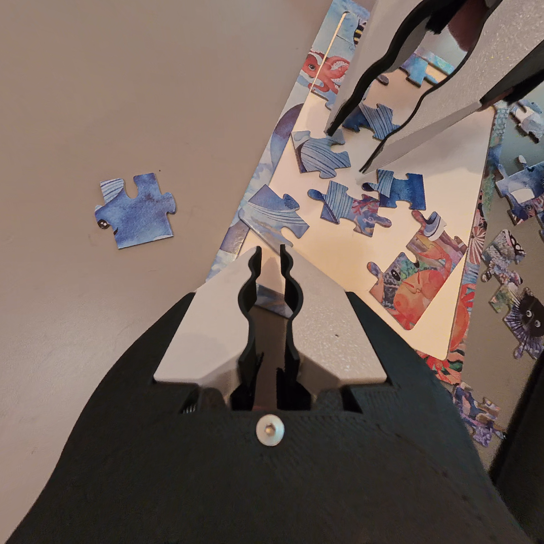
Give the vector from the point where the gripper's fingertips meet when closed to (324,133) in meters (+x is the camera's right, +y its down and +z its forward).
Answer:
(0.044, -0.101, 0.040)

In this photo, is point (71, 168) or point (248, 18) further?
point (248, 18)

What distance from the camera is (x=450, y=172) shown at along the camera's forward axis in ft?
0.710

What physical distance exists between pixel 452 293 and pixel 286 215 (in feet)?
0.525

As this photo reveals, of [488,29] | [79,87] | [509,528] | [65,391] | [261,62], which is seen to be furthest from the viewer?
[261,62]

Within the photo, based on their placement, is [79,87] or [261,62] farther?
[261,62]

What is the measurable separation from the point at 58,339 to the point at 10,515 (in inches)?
3.45

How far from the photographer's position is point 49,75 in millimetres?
151

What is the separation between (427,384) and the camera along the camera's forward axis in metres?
0.062

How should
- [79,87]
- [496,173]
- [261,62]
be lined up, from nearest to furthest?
[79,87] → [261,62] → [496,173]

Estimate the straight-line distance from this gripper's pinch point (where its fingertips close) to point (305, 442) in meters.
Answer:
0.116

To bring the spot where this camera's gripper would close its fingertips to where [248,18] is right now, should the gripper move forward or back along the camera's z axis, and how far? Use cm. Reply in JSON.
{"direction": "forward", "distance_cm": 4.0}

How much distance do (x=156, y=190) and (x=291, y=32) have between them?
186 mm

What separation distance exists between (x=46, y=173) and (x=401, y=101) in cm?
29.1

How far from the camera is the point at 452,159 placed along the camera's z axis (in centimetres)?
21.9

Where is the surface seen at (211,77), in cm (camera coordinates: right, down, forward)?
(-4.7, -15.1, 17.7)

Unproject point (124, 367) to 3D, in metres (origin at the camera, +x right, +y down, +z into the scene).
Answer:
(-0.043, 0.028, 0.066)

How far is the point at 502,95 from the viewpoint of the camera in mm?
127

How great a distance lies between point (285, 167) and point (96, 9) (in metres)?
0.174

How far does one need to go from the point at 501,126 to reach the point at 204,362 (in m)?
0.361

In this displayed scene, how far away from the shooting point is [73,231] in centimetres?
14.2

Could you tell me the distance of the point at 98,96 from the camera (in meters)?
0.156

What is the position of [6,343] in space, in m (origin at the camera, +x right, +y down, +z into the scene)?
(-0.147, 0.040, 0.127)

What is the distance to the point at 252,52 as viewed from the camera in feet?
0.616

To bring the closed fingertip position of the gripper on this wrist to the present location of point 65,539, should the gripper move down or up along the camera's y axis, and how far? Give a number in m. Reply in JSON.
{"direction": "down", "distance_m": 0.058}

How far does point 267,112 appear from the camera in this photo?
183 mm

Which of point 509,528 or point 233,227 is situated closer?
point 509,528
